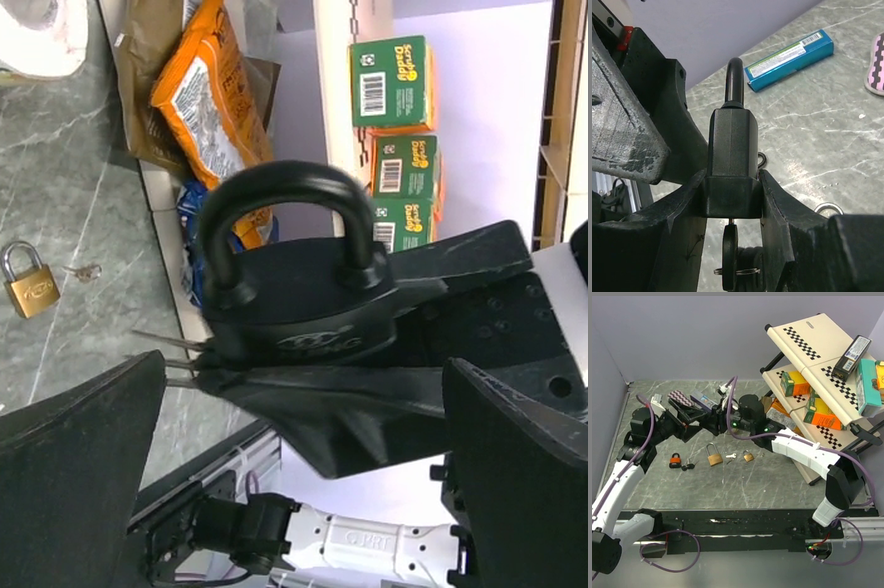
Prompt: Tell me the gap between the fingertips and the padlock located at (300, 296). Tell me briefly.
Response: About 3.0 cm from the padlock located at (300, 296).

